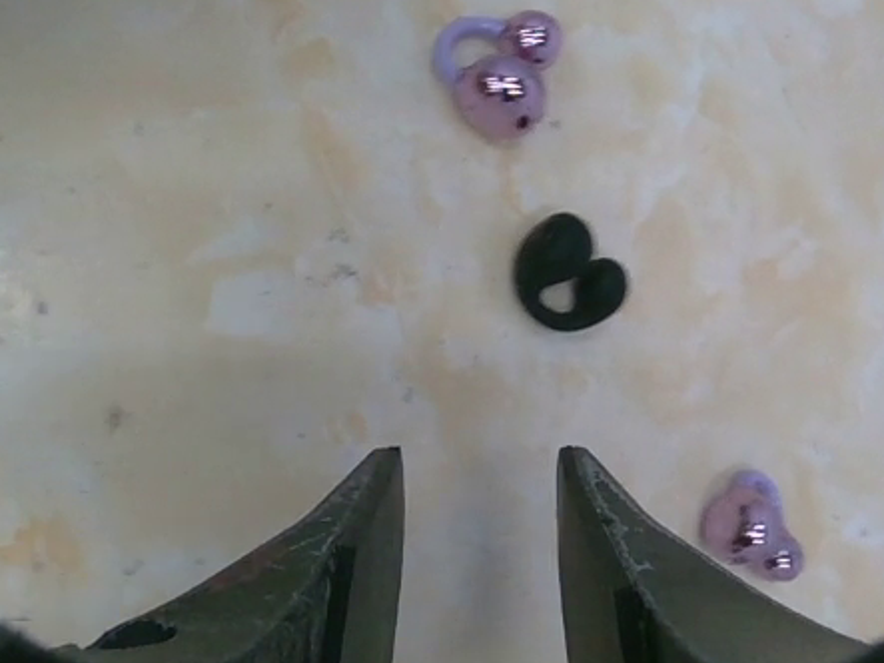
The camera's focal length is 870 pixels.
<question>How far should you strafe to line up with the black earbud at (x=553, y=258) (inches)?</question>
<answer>It's 0.6 in right.</answer>
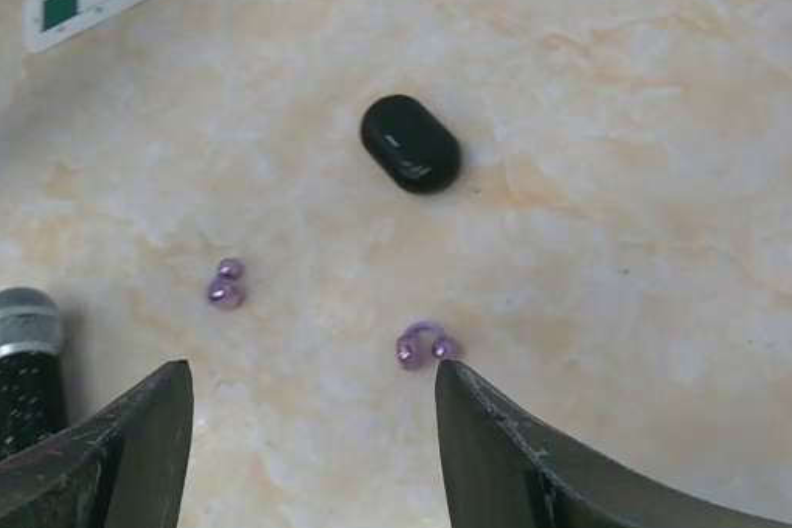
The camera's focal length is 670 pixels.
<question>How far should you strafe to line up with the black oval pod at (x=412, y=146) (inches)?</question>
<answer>It's 1.8 in right.</answer>
